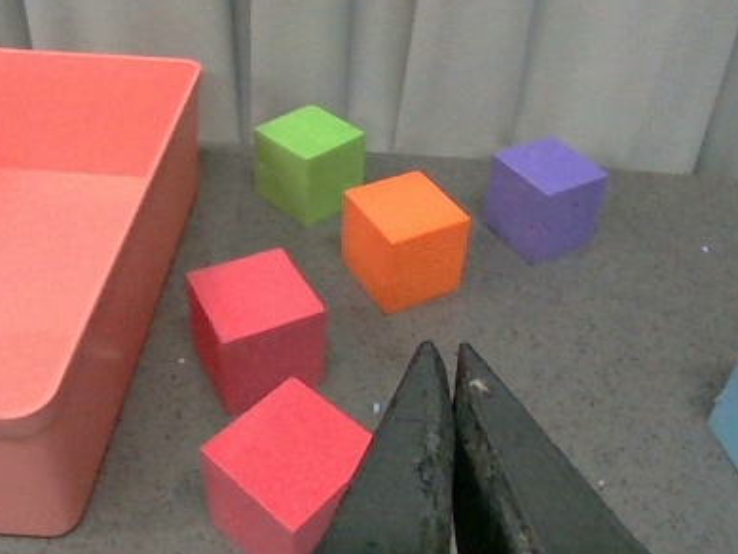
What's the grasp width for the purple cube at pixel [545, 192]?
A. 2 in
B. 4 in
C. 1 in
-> B
